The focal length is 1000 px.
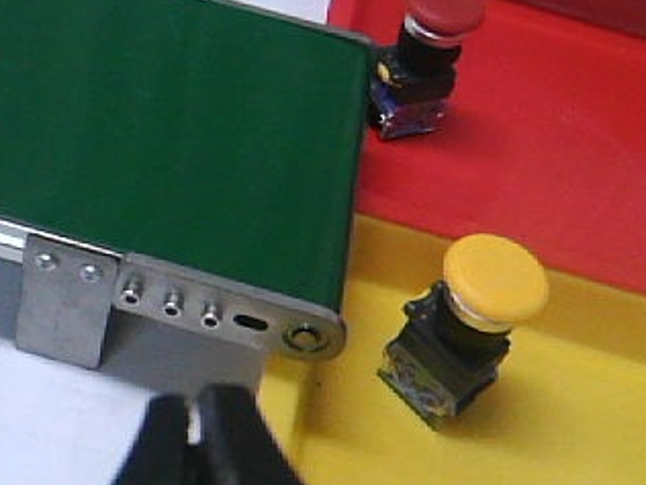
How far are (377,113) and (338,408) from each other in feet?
0.536

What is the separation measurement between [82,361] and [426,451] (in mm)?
137

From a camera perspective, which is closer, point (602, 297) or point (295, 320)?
point (295, 320)

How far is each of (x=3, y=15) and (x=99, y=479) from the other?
18.7cm

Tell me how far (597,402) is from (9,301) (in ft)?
0.809

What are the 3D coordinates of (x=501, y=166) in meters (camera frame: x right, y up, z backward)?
(0.089, 0.038, -0.522)

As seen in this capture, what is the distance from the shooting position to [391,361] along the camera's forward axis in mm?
411

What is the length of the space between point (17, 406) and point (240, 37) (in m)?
0.177

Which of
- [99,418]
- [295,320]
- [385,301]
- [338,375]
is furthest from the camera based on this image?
[385,301]

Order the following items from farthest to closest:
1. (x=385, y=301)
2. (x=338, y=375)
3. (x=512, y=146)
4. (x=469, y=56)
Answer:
1. (x=469, y=56)
2. (x=512, y=146)
3. (x=385, y=301)
4. (x=338, y=375)

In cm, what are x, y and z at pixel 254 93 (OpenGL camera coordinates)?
(-2.7, 6.0, -40.5)

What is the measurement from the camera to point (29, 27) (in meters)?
0.392

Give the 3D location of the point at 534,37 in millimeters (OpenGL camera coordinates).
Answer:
(121, 119, -601)

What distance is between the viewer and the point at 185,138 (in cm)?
37.8

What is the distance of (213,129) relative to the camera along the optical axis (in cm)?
38.6

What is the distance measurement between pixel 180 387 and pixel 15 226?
99mm

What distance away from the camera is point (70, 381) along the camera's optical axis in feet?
1.243

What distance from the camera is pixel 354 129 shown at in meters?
0.409

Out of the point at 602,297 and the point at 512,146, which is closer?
the point at 602,297

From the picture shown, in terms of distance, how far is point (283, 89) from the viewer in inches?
16.19

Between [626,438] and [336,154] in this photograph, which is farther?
[626,438]

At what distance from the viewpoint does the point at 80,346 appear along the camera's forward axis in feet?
1.226

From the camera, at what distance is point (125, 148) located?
36.7cm
